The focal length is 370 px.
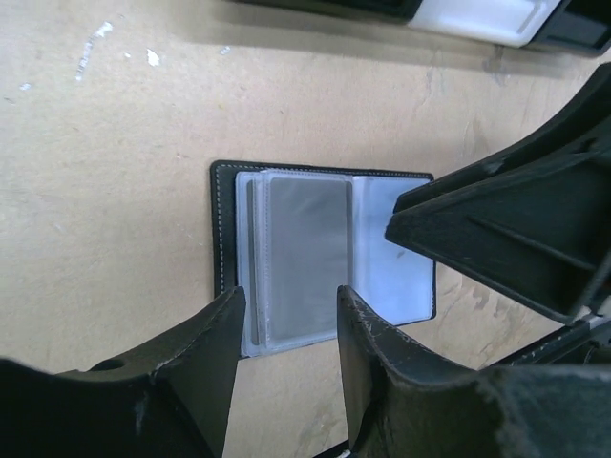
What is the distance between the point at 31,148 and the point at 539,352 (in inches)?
16.12

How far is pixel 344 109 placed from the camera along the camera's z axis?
0.751 feet

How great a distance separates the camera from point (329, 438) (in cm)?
23.0

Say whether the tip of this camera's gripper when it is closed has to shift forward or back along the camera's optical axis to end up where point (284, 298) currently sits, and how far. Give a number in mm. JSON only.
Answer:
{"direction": "forward", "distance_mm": 48}

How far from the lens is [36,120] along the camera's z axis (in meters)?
0.151

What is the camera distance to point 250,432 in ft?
0.667

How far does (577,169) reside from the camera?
13.5cm

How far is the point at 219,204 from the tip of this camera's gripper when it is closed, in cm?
6.5

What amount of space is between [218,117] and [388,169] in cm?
11.6

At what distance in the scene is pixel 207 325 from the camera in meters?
0.099

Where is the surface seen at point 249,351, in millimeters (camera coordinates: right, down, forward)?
(-31, 62, 192)

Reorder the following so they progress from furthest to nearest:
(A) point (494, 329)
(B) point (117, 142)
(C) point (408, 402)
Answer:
1. (A) point (494, 329)
2. (B) point (117, 142)
3. (C) point (408, 402)

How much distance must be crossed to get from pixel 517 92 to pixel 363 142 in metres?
0.183

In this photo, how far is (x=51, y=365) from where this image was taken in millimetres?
156

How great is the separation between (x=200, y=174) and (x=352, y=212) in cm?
9.0

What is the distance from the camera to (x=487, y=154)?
0.991ft

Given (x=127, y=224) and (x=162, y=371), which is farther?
(x=127, y=224)

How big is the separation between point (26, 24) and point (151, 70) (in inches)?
1.87

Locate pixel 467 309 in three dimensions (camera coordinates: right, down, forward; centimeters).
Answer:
(12.5, 6.2, 29.4)

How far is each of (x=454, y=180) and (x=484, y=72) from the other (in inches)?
6.44

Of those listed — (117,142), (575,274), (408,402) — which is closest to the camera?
(408,402)

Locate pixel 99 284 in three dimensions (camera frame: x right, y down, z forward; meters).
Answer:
(-0.094, 0.023, 0.164)

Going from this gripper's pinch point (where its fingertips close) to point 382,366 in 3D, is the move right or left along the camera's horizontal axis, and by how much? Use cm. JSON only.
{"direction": "right", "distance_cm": 2.2}

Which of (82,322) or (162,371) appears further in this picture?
(82,322)

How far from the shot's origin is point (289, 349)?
202 mm

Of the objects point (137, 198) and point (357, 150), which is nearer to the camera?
point (137, 198)

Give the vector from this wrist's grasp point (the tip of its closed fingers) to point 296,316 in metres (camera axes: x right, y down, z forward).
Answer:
(0.001, 0.020, 0.052)
